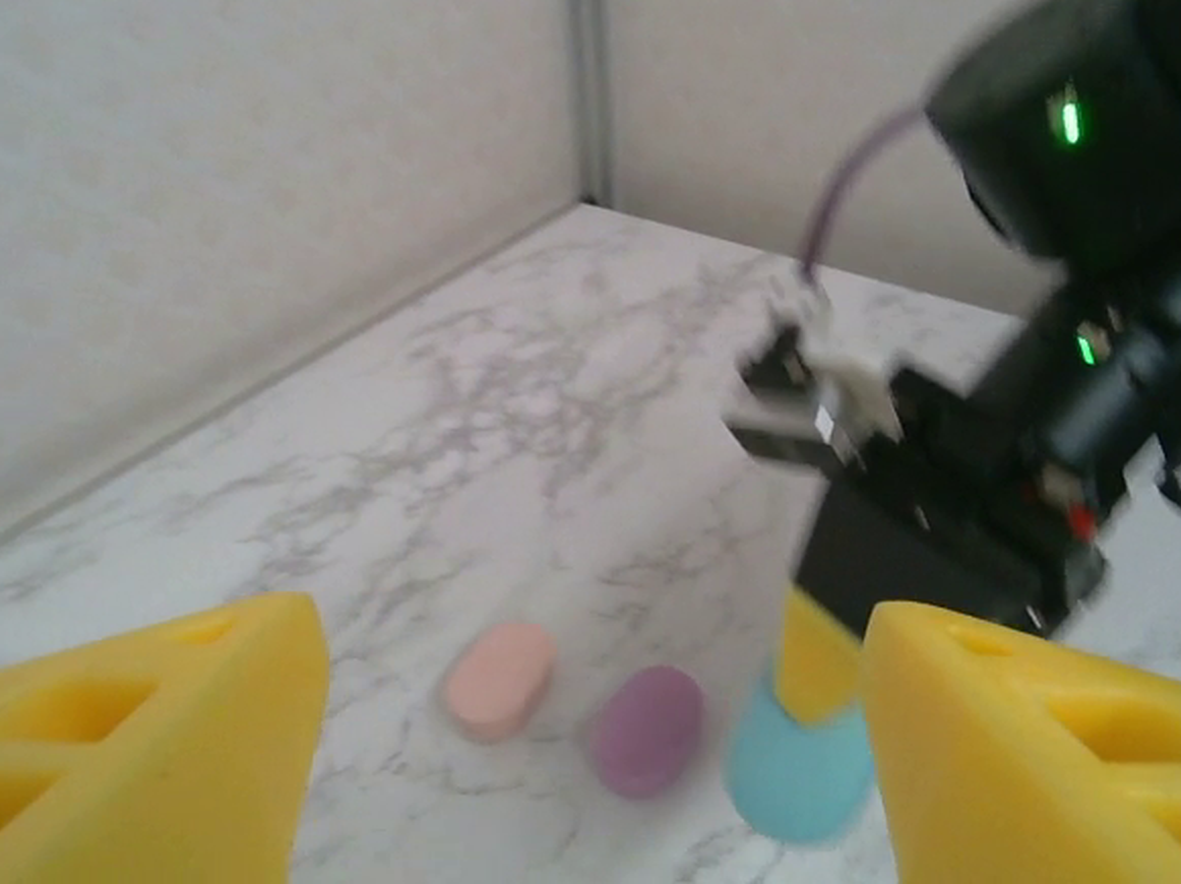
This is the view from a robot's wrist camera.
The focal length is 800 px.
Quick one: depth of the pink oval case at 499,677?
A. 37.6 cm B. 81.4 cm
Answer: A
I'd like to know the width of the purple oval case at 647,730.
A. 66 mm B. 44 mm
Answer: B
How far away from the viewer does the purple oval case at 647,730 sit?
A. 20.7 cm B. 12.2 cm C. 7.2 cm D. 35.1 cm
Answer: D
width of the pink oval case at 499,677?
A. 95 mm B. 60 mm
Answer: B
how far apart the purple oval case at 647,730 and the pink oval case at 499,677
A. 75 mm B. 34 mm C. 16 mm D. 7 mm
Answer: A
